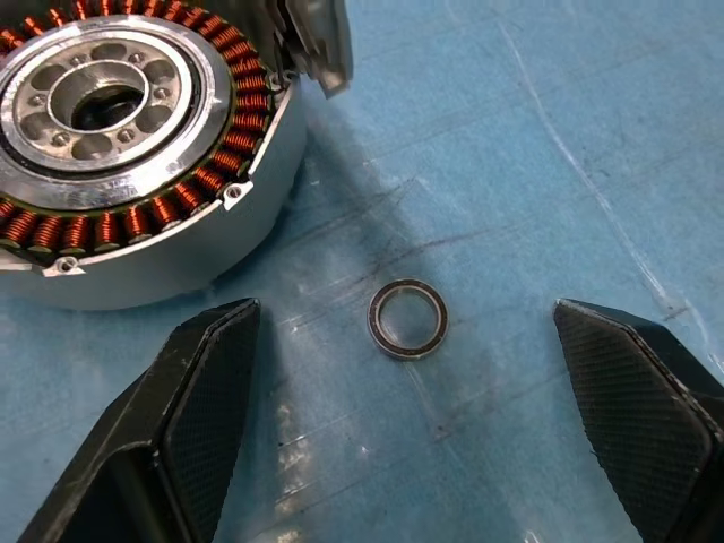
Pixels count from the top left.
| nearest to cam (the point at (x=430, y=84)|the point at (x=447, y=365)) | the point at (x=447, y=365) |
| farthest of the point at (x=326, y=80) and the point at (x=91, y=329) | the point at (x=91, y=329) |
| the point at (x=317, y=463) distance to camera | 3.8 in |
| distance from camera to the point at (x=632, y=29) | 6.1 in |
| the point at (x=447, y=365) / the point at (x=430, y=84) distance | 3.5 in |
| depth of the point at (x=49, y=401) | 4.0 in |
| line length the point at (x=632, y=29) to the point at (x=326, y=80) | 5.3 in |
